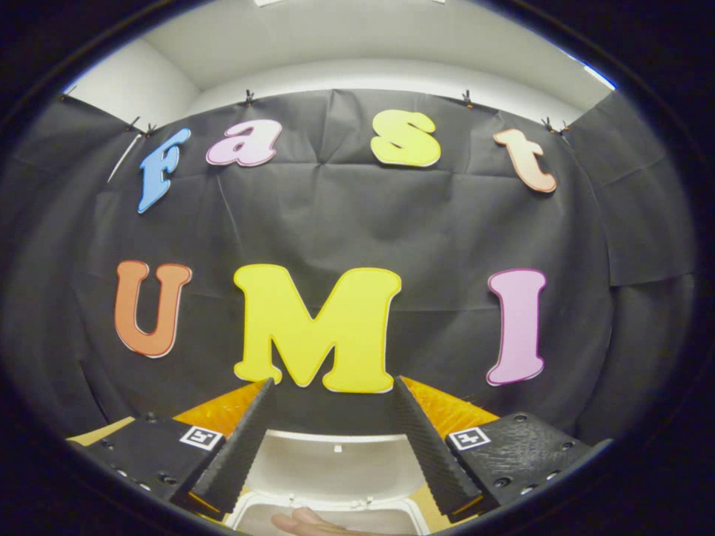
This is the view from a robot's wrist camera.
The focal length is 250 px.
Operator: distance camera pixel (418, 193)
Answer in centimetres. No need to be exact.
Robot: About 52 cm
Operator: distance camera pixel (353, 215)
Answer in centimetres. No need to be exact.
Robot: About 51 cm
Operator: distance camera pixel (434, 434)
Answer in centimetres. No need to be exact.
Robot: About 7 cm
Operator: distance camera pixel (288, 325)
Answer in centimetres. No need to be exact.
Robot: About 45 cm
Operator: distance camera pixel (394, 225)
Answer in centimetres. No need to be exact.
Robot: About 50 cm
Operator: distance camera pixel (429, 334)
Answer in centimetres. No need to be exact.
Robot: About 45 cm
